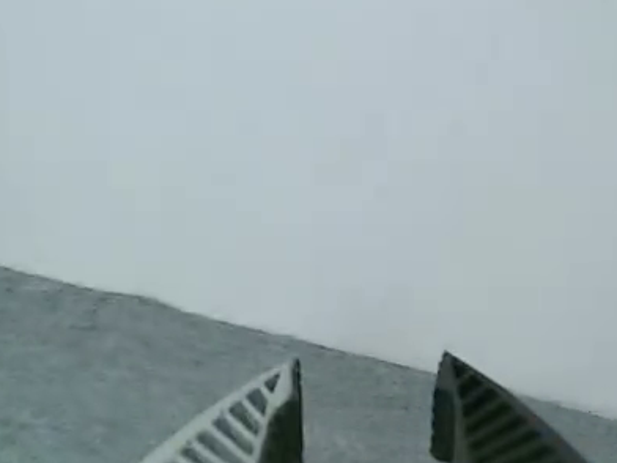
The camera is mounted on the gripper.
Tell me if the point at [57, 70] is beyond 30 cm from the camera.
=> Yes.
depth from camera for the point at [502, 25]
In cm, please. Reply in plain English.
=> The point at [502, 25] sits 42.4 cm from the camera.
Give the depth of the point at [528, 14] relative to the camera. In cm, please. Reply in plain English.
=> From the viewpoint of this photo, the point at [528, 14] is 42.0 cm away.
